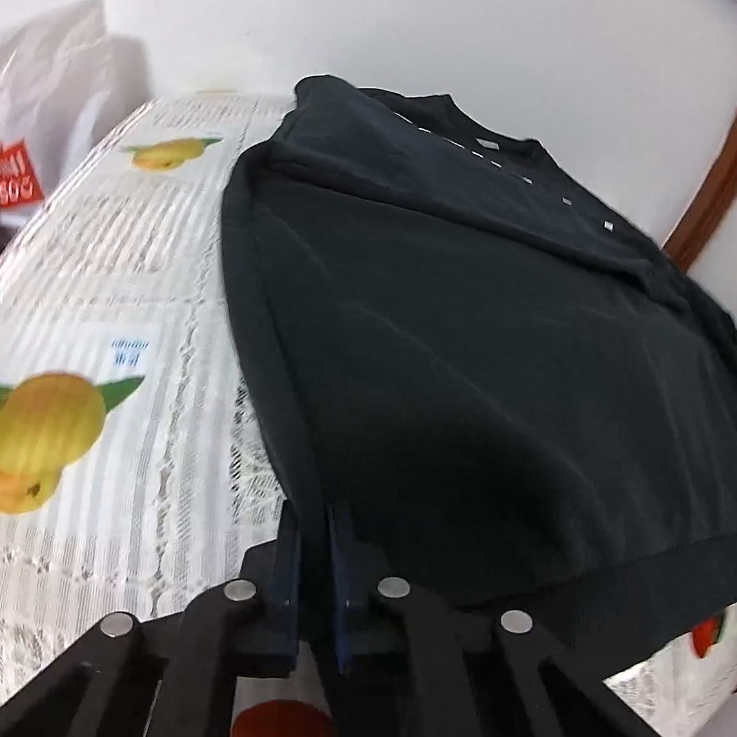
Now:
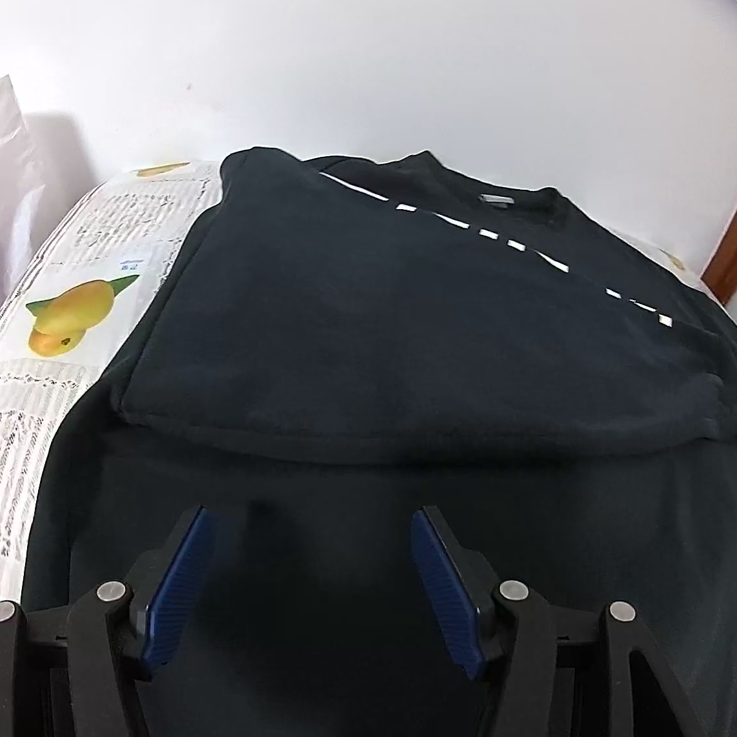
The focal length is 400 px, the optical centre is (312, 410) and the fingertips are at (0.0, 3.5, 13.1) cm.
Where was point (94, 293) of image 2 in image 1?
[188, 142]
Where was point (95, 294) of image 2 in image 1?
[188, 143]
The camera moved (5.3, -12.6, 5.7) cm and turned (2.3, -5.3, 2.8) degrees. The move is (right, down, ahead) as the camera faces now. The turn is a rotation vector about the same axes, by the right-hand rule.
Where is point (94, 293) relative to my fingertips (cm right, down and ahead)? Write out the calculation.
In image 1: (188, 142)
Lens distortion: noticeable, but triangulation still works here
With the camera's turn undone = (188, 142) rotated by (-2.3, 5.3, -2.8) degrees = (218, 176)
Disparity in x = 218 - 94 = 124 px
Pixels from centre = 218 - 312 = -94 px
Depth = (focal length · move right - pixels from centre · move ahead) / disparity = (400 · 5.3 - (-94) · 5.7) / 124 = (2120 - (-535.8)) / 124 = 2655.8 / 124 = 21.4 cm
Right of the camera ≈ -13.5 cm
Down from the camera ≈ -7.3 cm
From the fingertips = (right, down, depth) - fingertips = (-13.5, -7.3, 21.4) - (0.0, 3.5, 13.1) = (-13.5, -10.8, 8.3) cm
If I closed now, would that point be between the fingertips? no
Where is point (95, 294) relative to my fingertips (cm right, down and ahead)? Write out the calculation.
In image 1: (188, 143)
Lens distortion: noticeable, but triangulation still works here
With the camera's turn undone = (188, 143) rotated by (-2.3, 5.3, -2.8) degrees = (218, 177)
Disparity in x = 218 - 95 = 123 px
Pixels from centre = 218 - 312 = -94 px
Depth = (focal length · move right - pixels from centre · move ahead) / disparity = (400 · 5.3 - (-94) · 5.7) / 123 = (2120 - (-535.8)) / 123 = 2655.8 / 123 = 21.6 cm
Right of the camera ≈ -13.6 cm
Down from the camera ≈ -7.2 cm
From the fingertips = (right, down, depth) - fingertips = (-13.6, -7.2, 21.6) - (0.0, 3.5, 13.1) = (-13.6, -10.7, 8.5) cm
If I closed now, would that point be between the fingertips? no
